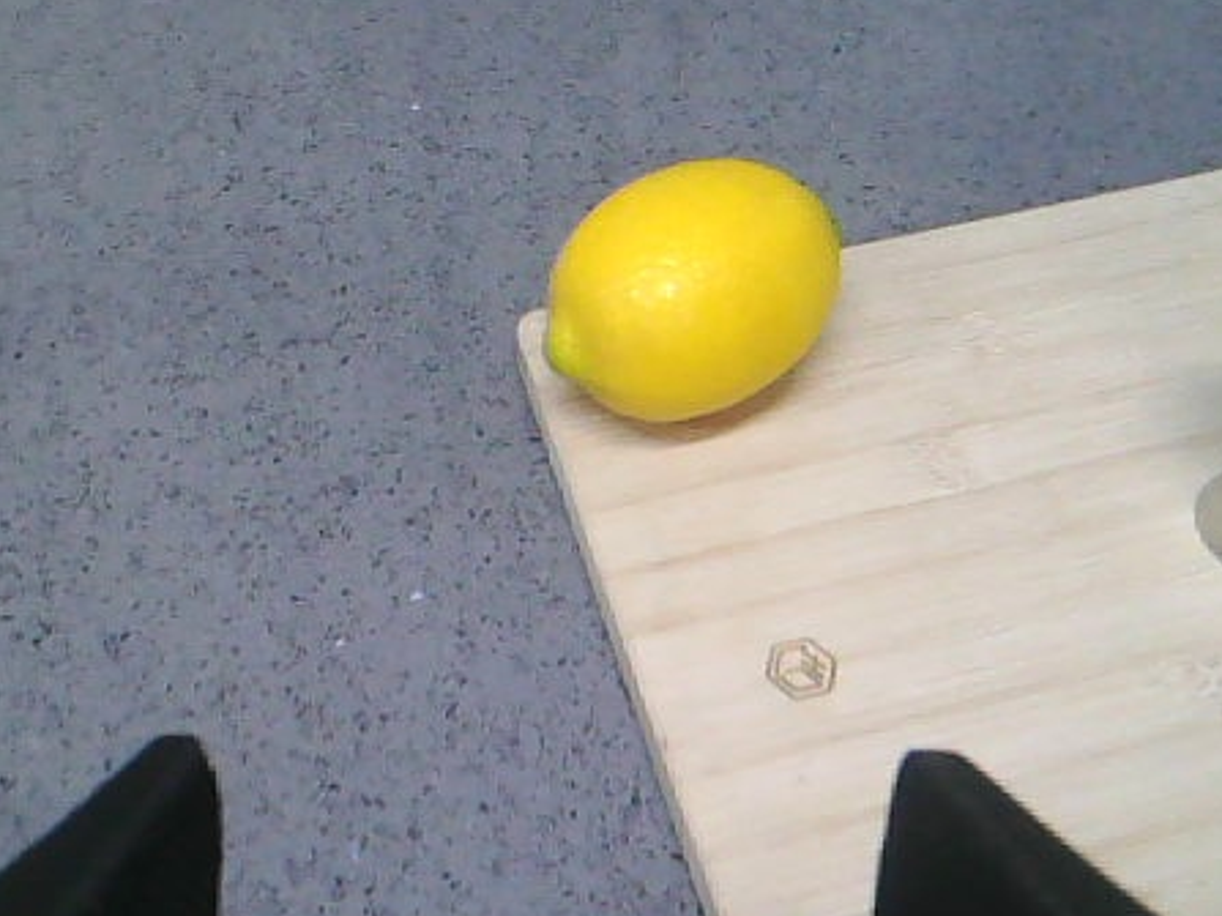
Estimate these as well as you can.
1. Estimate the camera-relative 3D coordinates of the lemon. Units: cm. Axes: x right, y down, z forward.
(3.4, -4.1, 33.7)
